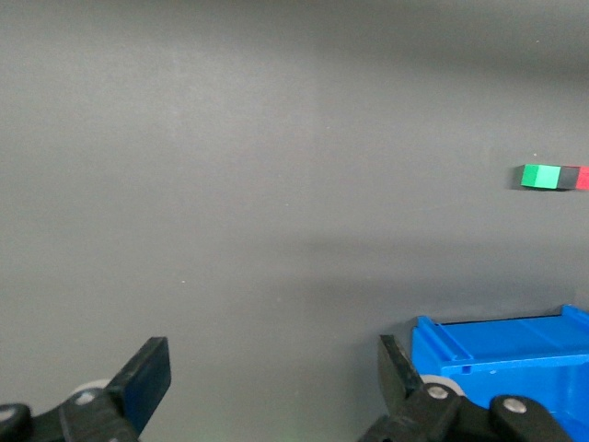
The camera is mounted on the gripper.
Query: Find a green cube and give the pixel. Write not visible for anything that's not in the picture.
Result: 542,176
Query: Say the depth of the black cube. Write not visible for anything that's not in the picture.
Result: 57.9 cm
